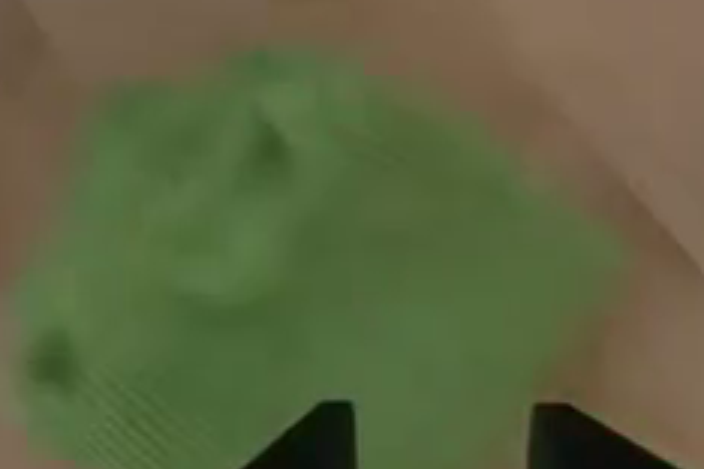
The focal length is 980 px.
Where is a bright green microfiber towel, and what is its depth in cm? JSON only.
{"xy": [308, 251], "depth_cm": 24.0}
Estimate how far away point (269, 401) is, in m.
0.234
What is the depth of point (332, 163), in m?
0.243
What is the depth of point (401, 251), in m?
0.236
